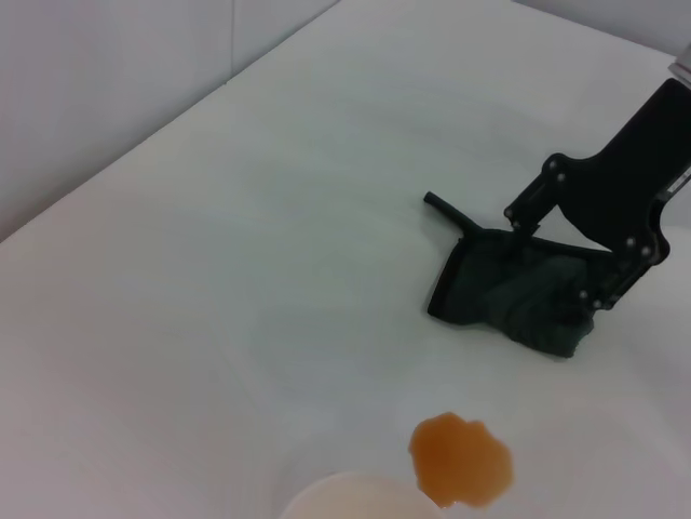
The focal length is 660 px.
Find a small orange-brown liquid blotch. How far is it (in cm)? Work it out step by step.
Position in the image: (464, 465)
Endpoints: (412, 460), (511, 460)
Apparent size = 511 - 412 = 99 px
Physical size ≈ 5.5 cm
Depth = focal length · physical size / apparent size = 660 · 5.5 / 99 = 36.7 cm
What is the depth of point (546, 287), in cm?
43.5
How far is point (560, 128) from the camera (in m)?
0.616
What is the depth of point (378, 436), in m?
0.363
